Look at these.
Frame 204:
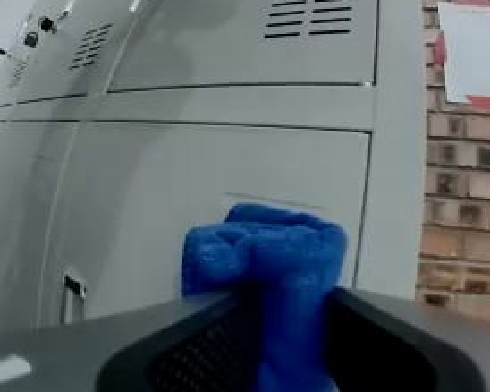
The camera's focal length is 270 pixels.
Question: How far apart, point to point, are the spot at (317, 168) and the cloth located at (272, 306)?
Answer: Approximately 80 millimetres.

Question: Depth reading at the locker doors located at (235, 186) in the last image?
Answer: Around 173 millimetres.

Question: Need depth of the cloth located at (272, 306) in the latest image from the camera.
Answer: Depth: 105 millimetres.

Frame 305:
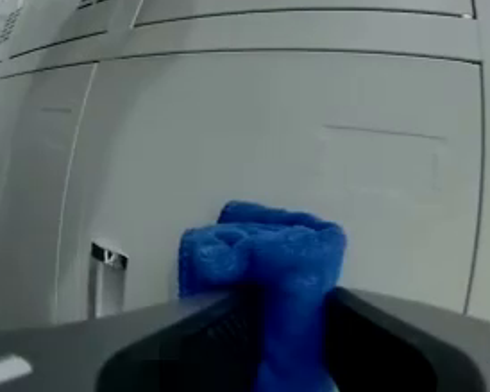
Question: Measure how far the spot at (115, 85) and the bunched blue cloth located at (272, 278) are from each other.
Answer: Looks like 199 millimetres.

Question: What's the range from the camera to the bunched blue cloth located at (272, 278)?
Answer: The camera is 100 millimetres from the bunched blue cloth located at (272, 278).

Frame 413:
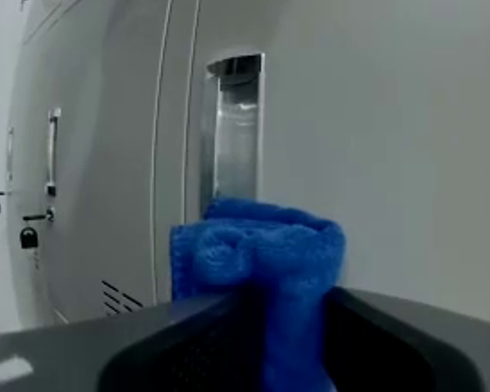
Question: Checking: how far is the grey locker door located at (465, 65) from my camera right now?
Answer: I'd estimate 78 millimetres.

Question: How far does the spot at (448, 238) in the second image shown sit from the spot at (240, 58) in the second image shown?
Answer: That's roughly 159 millimetres.

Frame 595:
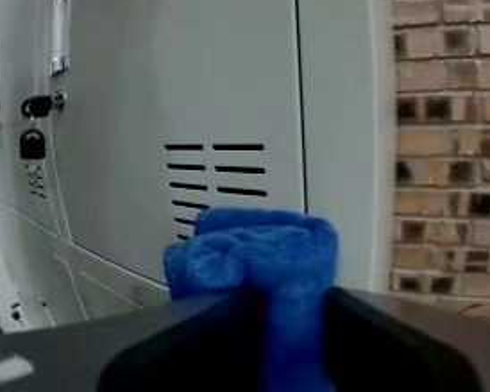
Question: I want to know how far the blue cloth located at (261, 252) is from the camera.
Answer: Somewhere near 108 millimetres.

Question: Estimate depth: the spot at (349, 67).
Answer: Close to 90 millimetres.

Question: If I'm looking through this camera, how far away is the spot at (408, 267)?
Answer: That's 428 millimetres.

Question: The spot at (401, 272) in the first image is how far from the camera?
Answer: It's roughly 122 millimetres from the lens.

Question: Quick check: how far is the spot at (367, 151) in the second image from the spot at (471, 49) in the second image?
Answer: Somewhere around 87 millimetres.

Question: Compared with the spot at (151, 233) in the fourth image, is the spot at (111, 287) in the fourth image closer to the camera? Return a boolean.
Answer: false

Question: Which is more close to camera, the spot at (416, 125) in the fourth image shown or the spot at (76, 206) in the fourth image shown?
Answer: The spot at (76, 206) in the fourth image shown is closer.

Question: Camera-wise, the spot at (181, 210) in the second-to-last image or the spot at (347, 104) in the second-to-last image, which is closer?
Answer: The spot at (347, 104) in the second-to-last image is nearer the lens.

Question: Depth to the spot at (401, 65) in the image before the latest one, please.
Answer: Depth: 93 millimetres.

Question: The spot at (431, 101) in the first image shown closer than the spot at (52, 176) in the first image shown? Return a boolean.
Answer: false

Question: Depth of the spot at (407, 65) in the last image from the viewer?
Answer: Approximately 402 millimetres.

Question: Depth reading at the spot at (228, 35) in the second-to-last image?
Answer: It's about 144 millimetres away.

